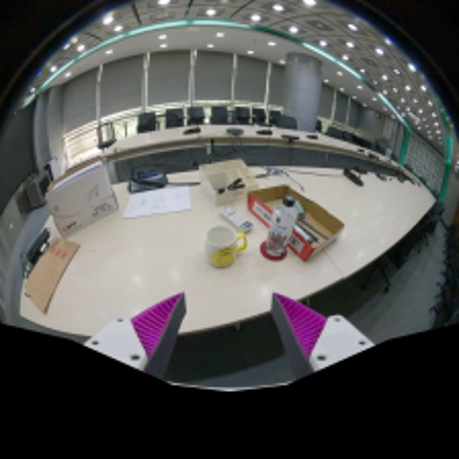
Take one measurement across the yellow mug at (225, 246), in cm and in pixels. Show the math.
True span ≈ 10.2 cm
Edges: (225, 228), (225, 265)
Apparent span = 265 - 228 = 37 px
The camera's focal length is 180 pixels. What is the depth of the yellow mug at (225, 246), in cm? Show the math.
Depth = focal length · true span / apparent span = 180 · 10.2 / 37 = 49.6 cm
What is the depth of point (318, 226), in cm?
66.1
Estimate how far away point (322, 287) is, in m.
0.450
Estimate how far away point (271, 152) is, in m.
2.449
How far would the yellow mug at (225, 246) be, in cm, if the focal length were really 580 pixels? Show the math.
Depth = focal length · true span / apparent span = 580 · 10.2 / 37 = 159.9 cm
